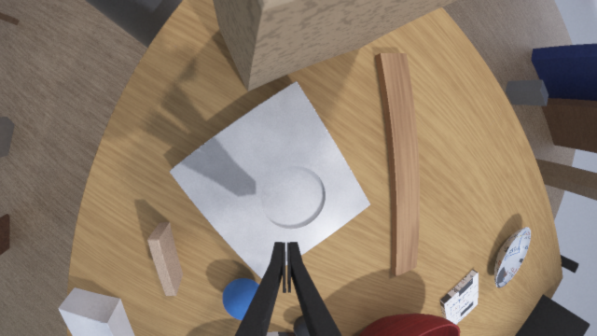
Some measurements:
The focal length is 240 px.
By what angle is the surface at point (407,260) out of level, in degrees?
0

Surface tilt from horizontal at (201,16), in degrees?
0

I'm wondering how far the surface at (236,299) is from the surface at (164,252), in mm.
70

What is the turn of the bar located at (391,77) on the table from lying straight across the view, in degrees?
80

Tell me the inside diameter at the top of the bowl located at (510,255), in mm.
120

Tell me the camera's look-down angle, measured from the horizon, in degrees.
73

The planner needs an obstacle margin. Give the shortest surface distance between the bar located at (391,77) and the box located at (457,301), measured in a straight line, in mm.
127

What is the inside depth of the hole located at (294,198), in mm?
4

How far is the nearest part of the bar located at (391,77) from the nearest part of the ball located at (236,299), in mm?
143

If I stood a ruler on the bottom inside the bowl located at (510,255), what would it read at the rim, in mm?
25

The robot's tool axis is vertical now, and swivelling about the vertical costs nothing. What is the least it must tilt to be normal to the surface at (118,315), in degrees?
90

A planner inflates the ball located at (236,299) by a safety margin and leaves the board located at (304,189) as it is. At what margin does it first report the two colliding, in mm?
6

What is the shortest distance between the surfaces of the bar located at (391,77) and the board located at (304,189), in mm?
33

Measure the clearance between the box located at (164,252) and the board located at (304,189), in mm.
35

